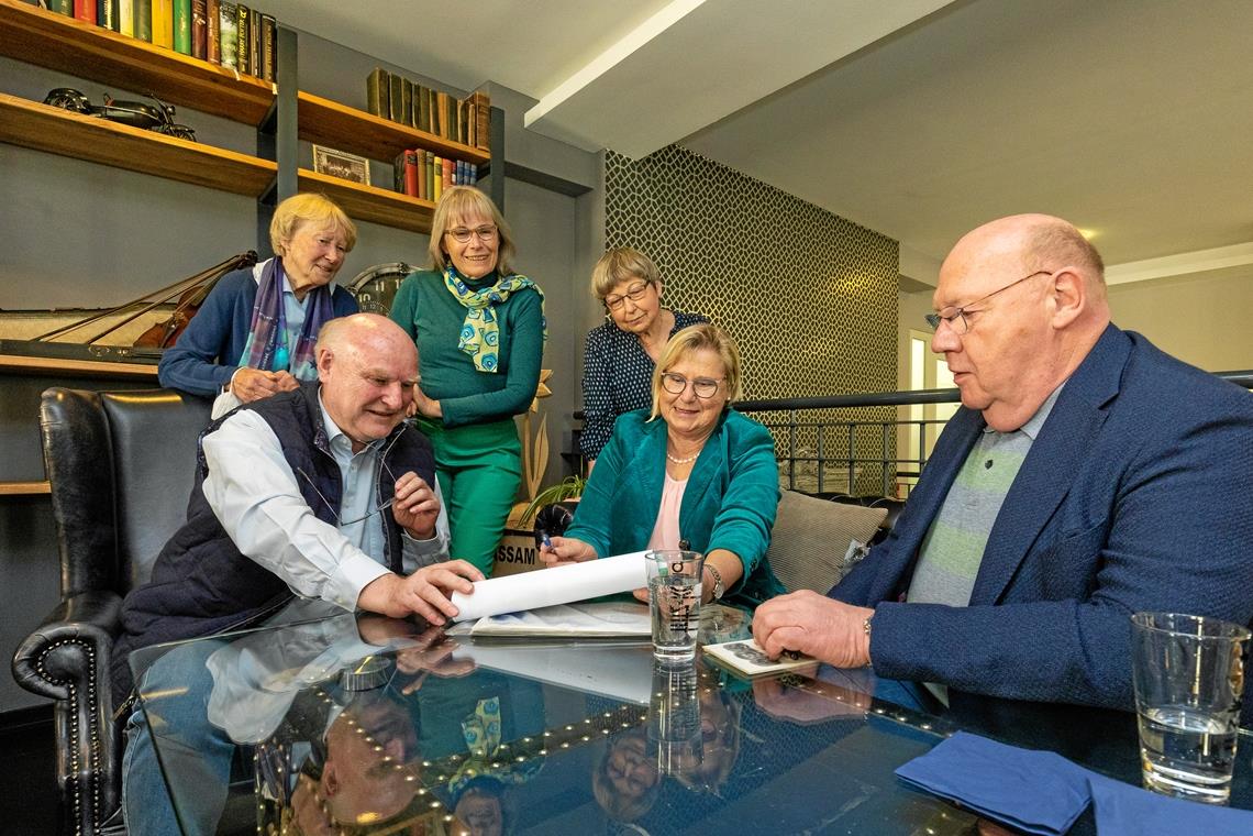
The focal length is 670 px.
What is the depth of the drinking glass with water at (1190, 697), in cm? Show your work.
Opposite edges: (1191, 614), (1171, 796)
True size ~ 14.7 cm
Size in the image = sqrt((1191 - 1171)**2 + (796 - 614)**2) = 183 px
Distance from the camera = focal length * true size / size in the image = 670 * 14.7 / 183 = 53.8 cm
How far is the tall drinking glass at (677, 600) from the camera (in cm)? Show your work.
Opposite edges: (674, 549), (677, 664)
True size ~ 15.8 cm
Size in the image = sqrt((677 - 674)**2 + (664 - 549)**2) = 115 px
Distance from the camera = focal length * true size / size in the image = 670 * 15.8 / 115 = 92.1 cm
